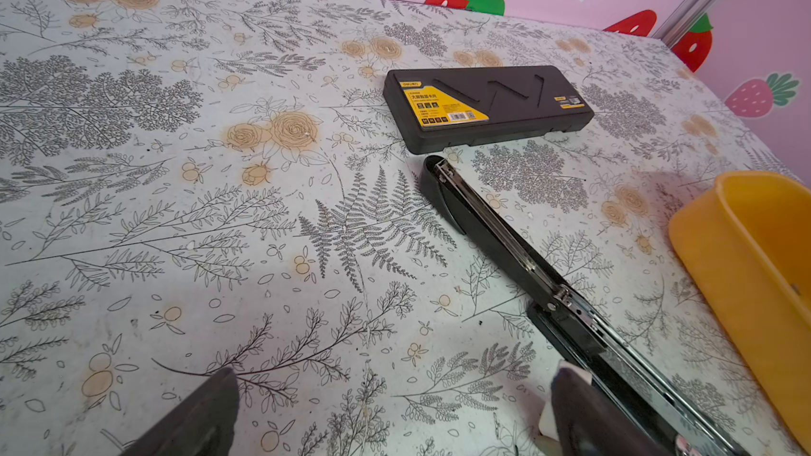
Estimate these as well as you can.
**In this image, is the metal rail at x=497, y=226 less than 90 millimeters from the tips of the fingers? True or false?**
False

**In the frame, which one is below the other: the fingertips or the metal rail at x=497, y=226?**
The fingertips

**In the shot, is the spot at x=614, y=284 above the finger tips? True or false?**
True

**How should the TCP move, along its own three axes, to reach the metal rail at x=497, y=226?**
83 millimeters to the right, 45 millimeters down, 159 millimeters forward

